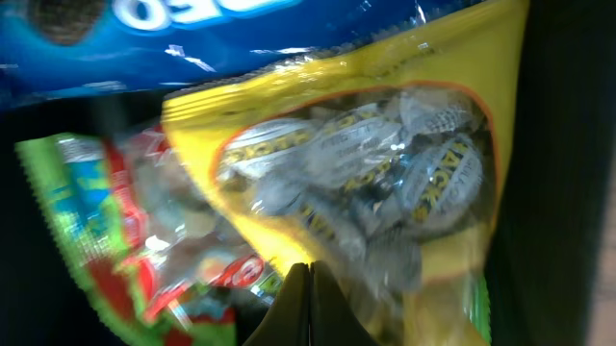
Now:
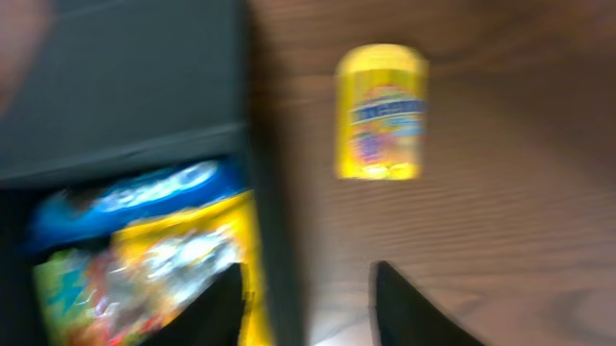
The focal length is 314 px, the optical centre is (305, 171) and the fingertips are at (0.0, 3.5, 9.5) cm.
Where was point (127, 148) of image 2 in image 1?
out of view
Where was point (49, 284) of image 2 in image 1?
[48, 175]
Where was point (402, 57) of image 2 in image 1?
out of view
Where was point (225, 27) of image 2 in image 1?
out of view
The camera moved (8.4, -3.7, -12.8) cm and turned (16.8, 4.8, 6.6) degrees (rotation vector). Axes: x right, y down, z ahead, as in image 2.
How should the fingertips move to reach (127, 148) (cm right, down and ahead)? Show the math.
Same point in image 1: out of view, so can't triangulate
Depth ≈ 20.1 cm
Right of the camera = (x − centre x) × depth / focal length = (127 − 305) × 20.1 / 314 = -11.4 cm
Down from the camera = (y − centre y) × depth / focal length = (148 − 171) × 20.1 / 314 = -1.5 cm
From the fingertips = (right, down, depth) − fingertips = (-11.4, -1.5, 20.1) − (0.0, 3.5, 9.5) = (-11.4, -5.0, 10.6) cm
Would the fingertips close on that exact spot? no
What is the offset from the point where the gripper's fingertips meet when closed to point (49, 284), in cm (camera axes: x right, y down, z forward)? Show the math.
Same point in image 1: (48, 175)
Lens distortion: small
With the camera's turn undone = (48, 175) rotated by (-16.8, -4.8, -6.6) degrees = (-11, 311)
Disparity in x = -11 − 49 = -60 px
Pixels from centre = -11 − 305 = -316 px
Depth = (focal length × move right − pixels from centre × move ahead) / disparity = (314 × 8.4 − (-316) × (-12.8)) / (-60) = (2637.6 − 4044.8) / (-60) = -1407.2 / (-60) = 23.5 cm
Right of the camera ≈ -19.5 cm
Down from the camera ≈ 8.6 cm
From the fingertips = (right, down, depth) − fingertips = (-19.5, 8.6, 23.5) − (0.0, 3.5, 9.5) = (-19.5, 5.1, 14.0) cm
Would the fingertips close on that exact spot? no
